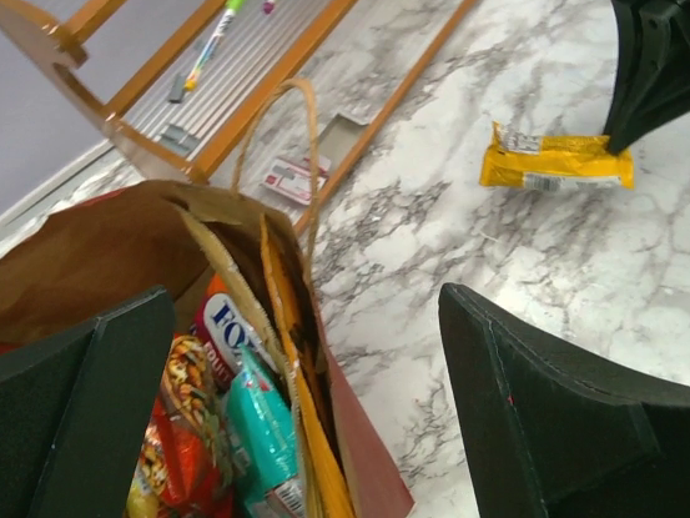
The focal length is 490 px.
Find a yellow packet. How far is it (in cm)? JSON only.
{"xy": [553, 165], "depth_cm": 41.0}
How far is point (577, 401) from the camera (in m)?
0.07
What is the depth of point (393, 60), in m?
0.63
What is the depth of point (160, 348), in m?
0.14
